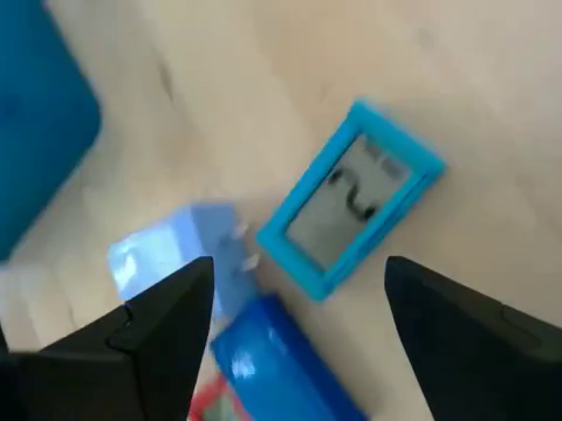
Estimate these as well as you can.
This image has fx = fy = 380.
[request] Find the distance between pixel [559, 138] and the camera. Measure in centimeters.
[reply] 11.4 cm.
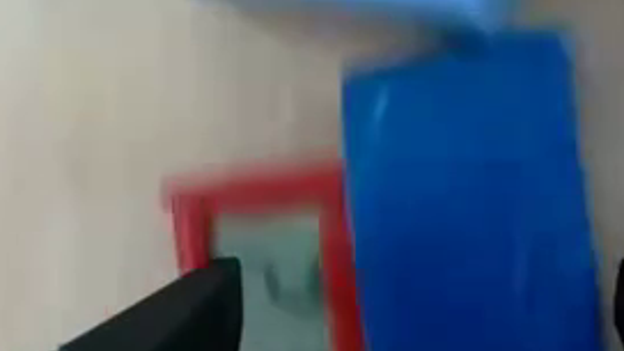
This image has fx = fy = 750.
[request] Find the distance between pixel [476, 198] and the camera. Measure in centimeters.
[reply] 11.0 cm.
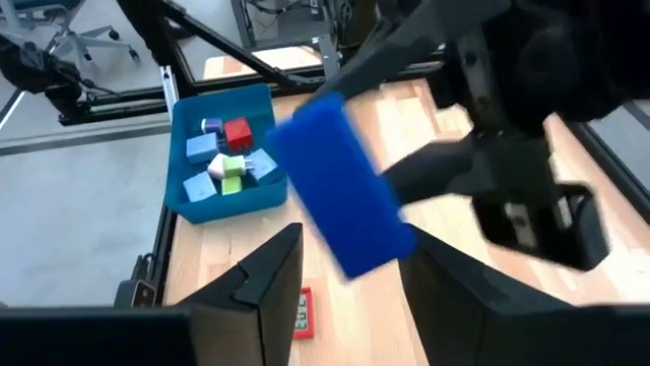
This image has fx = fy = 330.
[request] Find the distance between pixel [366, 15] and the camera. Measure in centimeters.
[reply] 54.8 cm.
